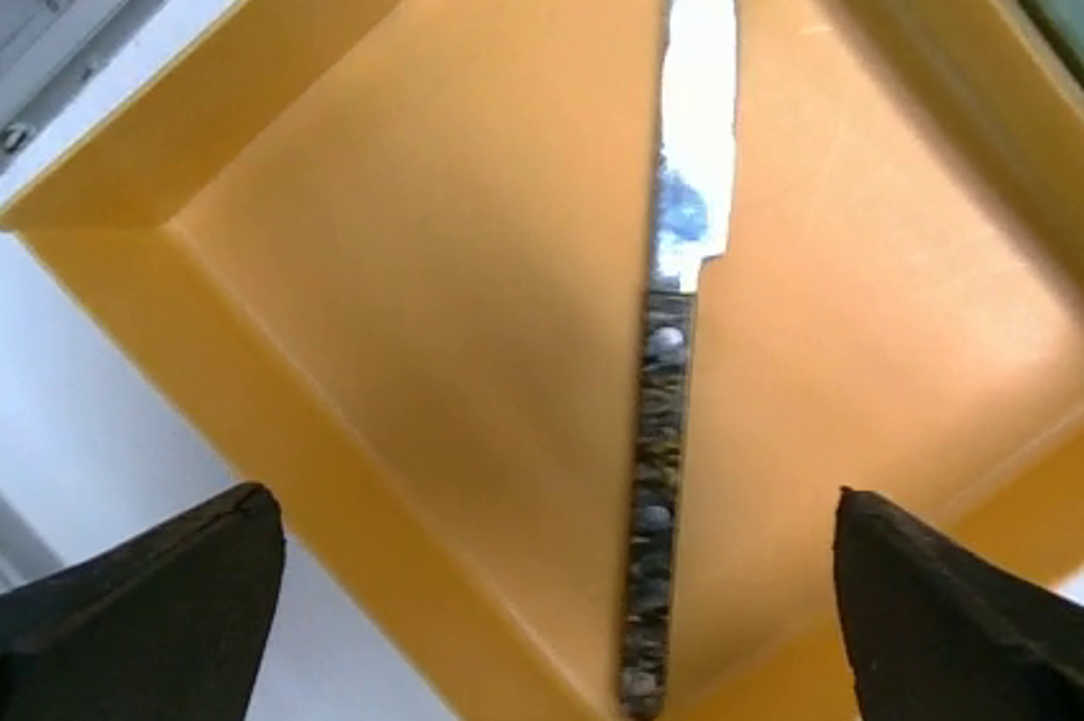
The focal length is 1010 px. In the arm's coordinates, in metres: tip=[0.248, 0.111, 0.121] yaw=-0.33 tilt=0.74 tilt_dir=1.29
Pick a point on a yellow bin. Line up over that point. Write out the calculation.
Yellow bin: at (356, 228)
Where the gripper would land: (592, 397)
Offset right in the picture: about -0.061 m
Offset up in the picture: about 0.043 m
Picture right, in the arm's axes = (cos(yaw), sin(yaw)) = (cos(-0.33), sin(-0.33)) = (0.946, -0.324)
Picture up, in the arm's axes = (-sin(yaw), cos(yaw)) = (0.324, 0.946)
Move = offset right * picture right + offset up * picture up = -0.061 * (0.946, -0.324) + 0.043 * (0.324, 0.946) = (-0.044, 0.060) m
New position = tip + move = (0.248, 0.111) + (-0.044, 0.060) = (0.204, 0.171) m
Distance to move = sqrt((-0.044)^2 + 0.060^2) = 0.074 m
Lined up before the move (within 0.02 m)? 0.074 >= 0.02, so no
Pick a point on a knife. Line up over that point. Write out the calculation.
Knife: at (691, 208)
Where the gripper would land: (592, 397)
Offset right in the picture: about 0.025 m
Offset up in the picture: about 0.049 m
Picture right, in the arm's axes = (cos(yaw), sin(yaw)) = (cos(-0.33), sin(-0.33)) = (0.946, -0.324)
Picture up, in the arm's axes = (-sin(yaw), cos(yaw)) = (0.324, 0.946)
Move = offset right * picture right + offset up * picture up = 0.025 * (0.946, -0.324) + 0.049 * (0.324, 0.946) = (0.040, 0.038) m
New position = tip + move = (0.248, 0.111) + (0.040, 0.038) = (0.288, 0.149) m
Distance to move = sqrt(0.040^2 + 0.038^2) = 0.055 m
Lined up before the move (within 0.02 m)? 0.055 >= 0.02, so no
